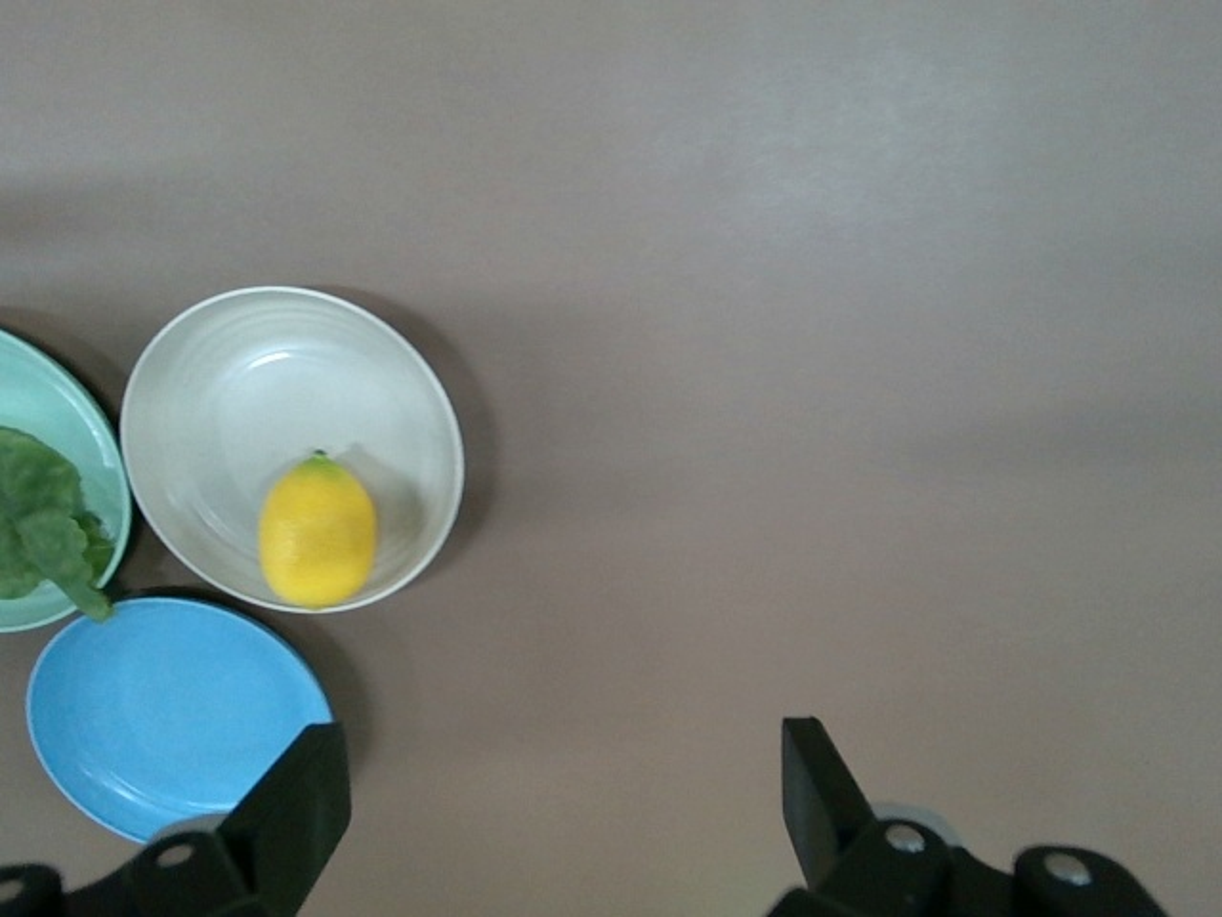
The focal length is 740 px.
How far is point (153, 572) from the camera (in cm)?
46.1
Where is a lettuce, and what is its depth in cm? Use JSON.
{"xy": [41, 526], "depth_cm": 43.2}
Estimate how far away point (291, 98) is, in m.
0.40
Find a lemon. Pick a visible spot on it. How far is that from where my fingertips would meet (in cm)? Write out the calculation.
Where the fingertips would meet: pixel (567, 730), depth ≈ 16.4 cm
Lemon: pixel (317, 528), depth ≈ 39.4 cm
Forward = object depth − fingertip depth = 39.4 − 16.4 = 23.0 cm
Right of the fingertips ≈ -14.9 cm
Down from the fingertips ≈ -2.4 cm
Straight-line distance = √(forward² + right² + down²) = √(23.0² + (-14.9)² + (-2.4)²) = 27.5 cm
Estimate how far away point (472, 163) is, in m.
0.41
